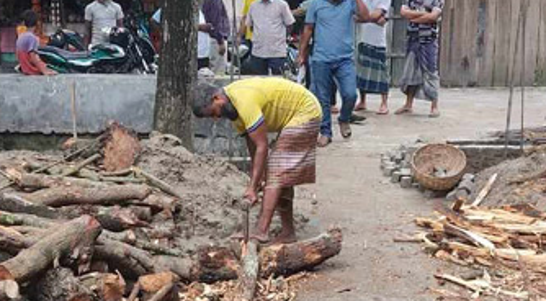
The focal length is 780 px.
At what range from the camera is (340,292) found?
18.2 ft

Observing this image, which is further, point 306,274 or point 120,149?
point 120,149

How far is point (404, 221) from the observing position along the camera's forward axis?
7.28m

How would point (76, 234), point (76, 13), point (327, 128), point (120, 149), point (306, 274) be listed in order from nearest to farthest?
point (76, 234)
point (306, 274)
point (120, 149)
point (327, 128)
point (76, 13)

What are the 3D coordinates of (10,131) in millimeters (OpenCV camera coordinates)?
(-3296, -235, 9731)

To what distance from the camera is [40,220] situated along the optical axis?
18.8ft

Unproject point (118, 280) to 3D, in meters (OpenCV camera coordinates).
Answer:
(-0.98, 0.83, 4.92)

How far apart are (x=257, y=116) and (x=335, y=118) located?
5.92 meters

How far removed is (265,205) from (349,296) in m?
1.01

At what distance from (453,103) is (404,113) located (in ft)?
5.76

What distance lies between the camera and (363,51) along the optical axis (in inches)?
446

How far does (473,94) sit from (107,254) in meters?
10.9

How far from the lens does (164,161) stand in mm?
7246

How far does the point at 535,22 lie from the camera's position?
51.0ft

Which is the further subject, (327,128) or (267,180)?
(327,128)

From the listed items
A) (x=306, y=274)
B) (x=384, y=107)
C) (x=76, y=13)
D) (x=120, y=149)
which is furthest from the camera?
(x=76, y=13)

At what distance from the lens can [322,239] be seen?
5836 mm

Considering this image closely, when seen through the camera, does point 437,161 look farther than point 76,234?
Yes

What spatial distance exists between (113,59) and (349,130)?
3617mm

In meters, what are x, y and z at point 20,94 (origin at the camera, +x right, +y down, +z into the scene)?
(-3.13, -0.70, 9.62)

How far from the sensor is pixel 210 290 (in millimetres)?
5387

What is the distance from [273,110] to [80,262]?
1.93 m

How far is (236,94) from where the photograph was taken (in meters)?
5.80
